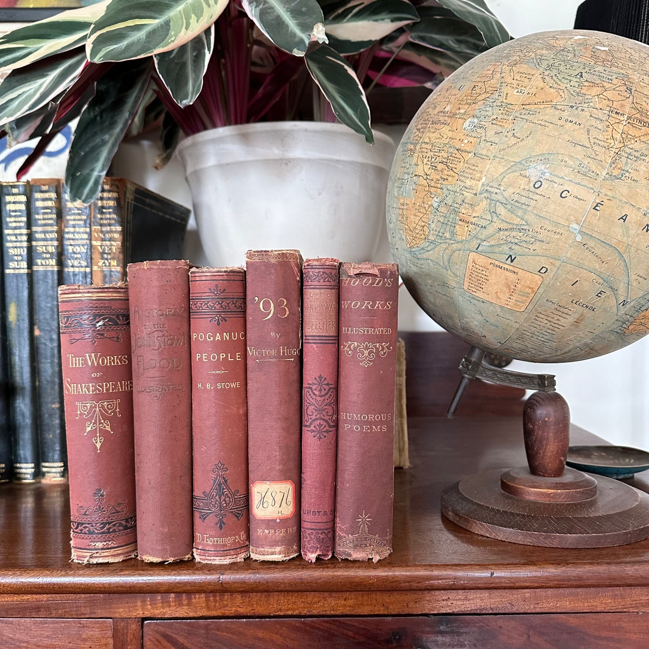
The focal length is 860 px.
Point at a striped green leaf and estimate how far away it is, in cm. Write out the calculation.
Position in the image: (104, 127)
Endpoints: (72, 198), (137, 61)
Size in the image = sqrt((137 - 72)**2 + (198 - 61)**2) = 152 px
Physical size ~ 11.9 cm
Depth = focal length * physical size / size in the image = 860 * 11.9 / 152 = 67.3 cm
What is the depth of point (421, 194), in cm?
56.2
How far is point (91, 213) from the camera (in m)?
0.693
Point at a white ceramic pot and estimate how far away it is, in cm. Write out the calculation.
Position in the image: (287, 190)
Endpoints: (189, 184), (384, 194)
Size in the image = sqrt((384 - 189)**2 + (194 - 184)**2) = 195 px
Physical size ~ 16.1 cm
Depth = focal length * physical size / size in the image = 860 * 16.1 / 195 = 71.0 cm
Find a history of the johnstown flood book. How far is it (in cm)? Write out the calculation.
Position in the image: (161, 408)
Endpoints: (159, 262), (164, 558)
Size in the image = sqrt((164 - 159)**2 + (558 - 262)**2) = 296 px
Physical size ~ 19.0 cm
Depth = focal length * physical size / size in the image = 860 * 19.0 / 296 = 55.2 cm
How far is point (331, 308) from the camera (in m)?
0.553
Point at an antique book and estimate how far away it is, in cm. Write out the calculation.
Position in the image: (274, 400)
Endpoints: (272, 252), (274, 558)
Size in the image = sqrt((274 - 272)**2 + (558 - 252)**2) = 306 px
Physical size ~ 19.7 cm
Depth = focal length * physical size / size in the image = 860 * 19.7 / 306 = 55.4 cm
